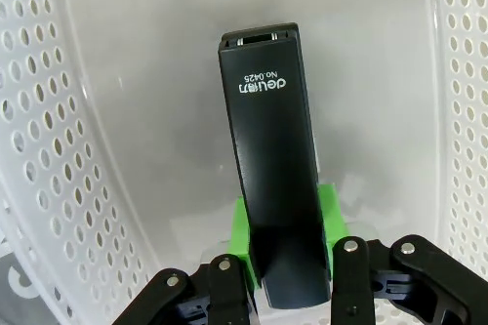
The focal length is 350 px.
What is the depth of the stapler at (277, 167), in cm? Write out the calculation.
True span: about 2.7 cm
Endpoints: (239, 173), (315, 163)
Span in the image = sqrt((315 - 239)^2 + (173 - 163)^2) = 77 px
Distance = focal length * true span / span in the image = 350 * 2.7 / 77 = 12.3 cm
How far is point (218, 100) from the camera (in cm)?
17.0
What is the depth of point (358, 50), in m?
0.17
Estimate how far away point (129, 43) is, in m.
0.15
